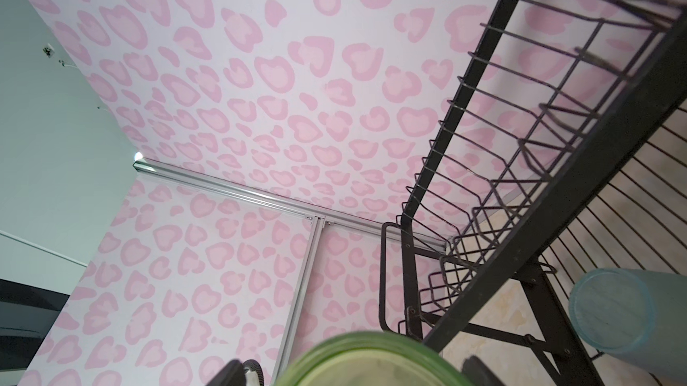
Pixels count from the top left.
<question>Is the gripper positioned right of where the rack @ (613,144) is?
A: No
B: Yes</question>
<answer>A</answer>
<question>With a forward move of 100 mm, do the fingertips end up beyond where they'd be level with the rack @ (613,144)?
A: Yes
B: No</question>
<answer>A</answer>
